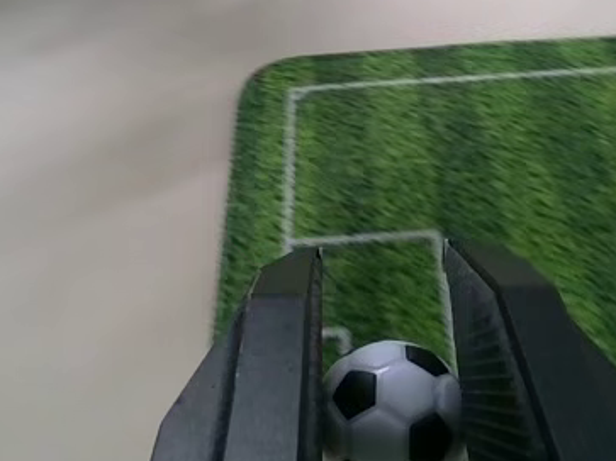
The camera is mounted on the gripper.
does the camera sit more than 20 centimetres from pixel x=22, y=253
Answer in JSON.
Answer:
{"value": false}
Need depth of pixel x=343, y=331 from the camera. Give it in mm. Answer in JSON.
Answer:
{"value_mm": 121}
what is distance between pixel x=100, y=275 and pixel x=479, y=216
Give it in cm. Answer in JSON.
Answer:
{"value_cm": 7.8}
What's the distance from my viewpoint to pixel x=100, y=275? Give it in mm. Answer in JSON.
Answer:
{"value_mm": 141}
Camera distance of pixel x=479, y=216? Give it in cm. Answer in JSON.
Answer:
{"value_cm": 13.2}
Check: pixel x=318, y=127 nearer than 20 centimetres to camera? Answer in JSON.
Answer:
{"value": true}
